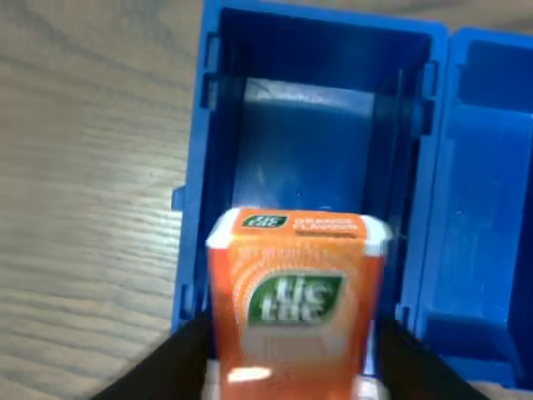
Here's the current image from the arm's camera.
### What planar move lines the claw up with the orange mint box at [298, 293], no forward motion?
Correction is 0.3 centimetres right and 2.1 centimetres up.

